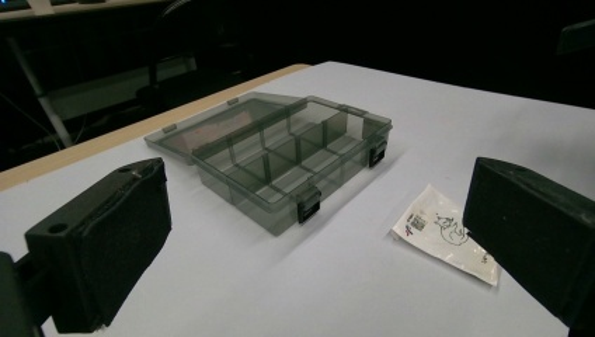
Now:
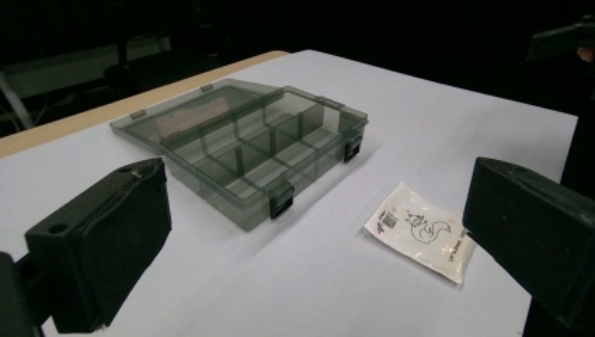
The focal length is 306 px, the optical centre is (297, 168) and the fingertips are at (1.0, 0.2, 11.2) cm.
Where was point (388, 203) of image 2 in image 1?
[416, 207]
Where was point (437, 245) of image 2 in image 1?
[468, 246]
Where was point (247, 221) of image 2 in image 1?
[276, 225]
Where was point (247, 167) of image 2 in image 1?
[274, 175]
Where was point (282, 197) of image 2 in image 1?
[310, 201]
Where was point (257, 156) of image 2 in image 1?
[283, 164]
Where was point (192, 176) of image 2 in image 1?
[223, 183]
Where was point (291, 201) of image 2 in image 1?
[318, 205]
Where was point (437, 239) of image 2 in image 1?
[468, 241]
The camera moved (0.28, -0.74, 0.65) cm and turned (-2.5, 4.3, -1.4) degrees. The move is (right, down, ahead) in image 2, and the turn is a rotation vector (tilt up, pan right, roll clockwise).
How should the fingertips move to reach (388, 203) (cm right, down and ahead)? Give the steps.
Match in image 1: (416, 207)
Lens distortion: small
Without the rotation = (416, 207) rotated by (2.5, -4.3, 1.4) degrees = (389, 195)
Shift in y = 195 − 203 = -8 px, too small to triangulate
Estimated depth ≈ 28.6 cm
Right of the camera = (x − centre x) × depth ÷ focal length = (388 − 297) × 28.6 ÷ 306 = 8.5 cm
Down from the camera = (y − centre y) × depth ÷ focal length = (203 − 168) × 28.6 ÷ 306 = 3.3 cm
From the fingertips = (right, down, depth) − fingertips = (8.5, 3.3, 28.6) − (1.0, 0.2, 11.2) = (7.5, 3.1, 17.4) cm
Between the fingers? no
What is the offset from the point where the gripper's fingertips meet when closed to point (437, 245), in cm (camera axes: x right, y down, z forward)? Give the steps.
Match in image 1: (468, 246)
Lens distortion: small, but the point shifts too little to triangulate reliably
Estimated depth ≈ 25.3 cm
Right of the camera = (x − centre x) × depth ÷ focal length = (437 − 297) × 25.3 ÷ 306 = 11.6 cm
Down from the camera = (y − centre y) × depth ÷ focal length = (245 − 168) × 25.3 ÷ 306 = 6.4 cm
From the fingertips = (right, down, depth) − fingertips = (11.6, 6.4, 25.3) − (1.0, 0.2, 11.2) = (10.6, 6.2, 14.1) cm
Between the fingers? no
